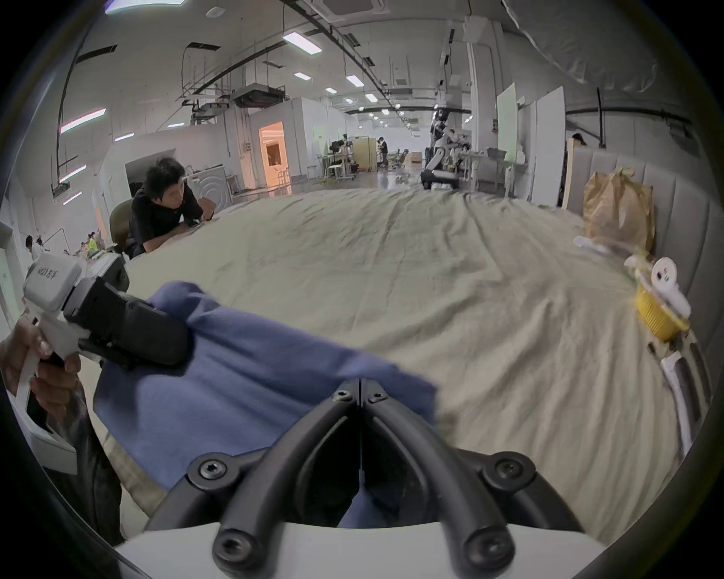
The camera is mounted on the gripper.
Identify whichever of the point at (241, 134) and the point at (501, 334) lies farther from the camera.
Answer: the point at (241, 134)
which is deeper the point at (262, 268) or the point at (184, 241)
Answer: the point at (184, 241)
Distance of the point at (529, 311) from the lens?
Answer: 215 mm
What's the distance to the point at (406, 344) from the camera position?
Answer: 196 mm
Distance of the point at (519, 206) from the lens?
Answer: 662 mm
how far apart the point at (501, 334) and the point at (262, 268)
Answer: 359 mm
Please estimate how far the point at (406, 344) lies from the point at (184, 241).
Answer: 830 mm
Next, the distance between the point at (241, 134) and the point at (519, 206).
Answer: 8095 mm
